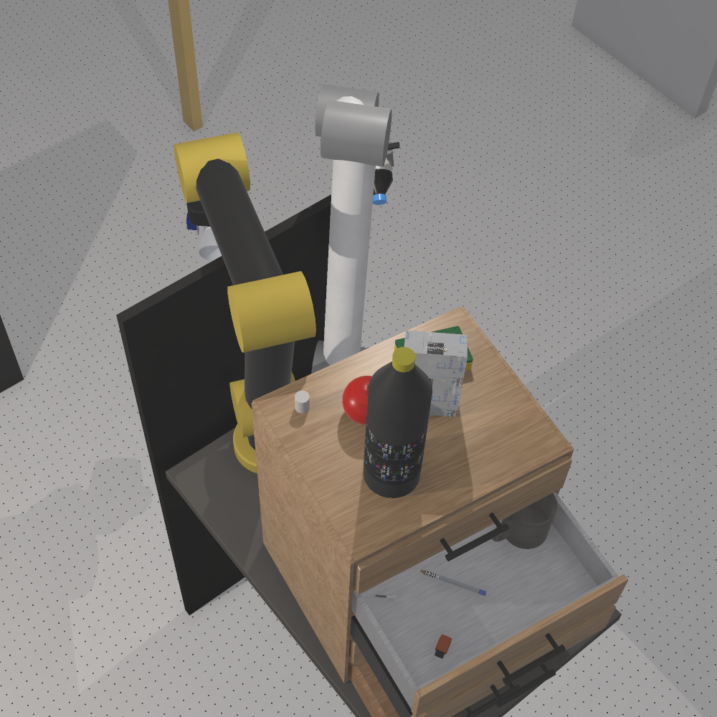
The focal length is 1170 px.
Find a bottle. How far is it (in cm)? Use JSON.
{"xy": [396, 426], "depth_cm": 159.9}
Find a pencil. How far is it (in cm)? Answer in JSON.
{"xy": [454, 582], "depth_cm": 189.4}
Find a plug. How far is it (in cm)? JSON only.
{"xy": [442, 646], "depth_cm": 183.1}
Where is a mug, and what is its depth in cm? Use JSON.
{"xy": [528, 531], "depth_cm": 188.9}
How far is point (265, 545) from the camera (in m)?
2.257
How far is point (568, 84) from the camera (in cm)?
416.8
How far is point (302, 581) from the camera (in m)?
2.074
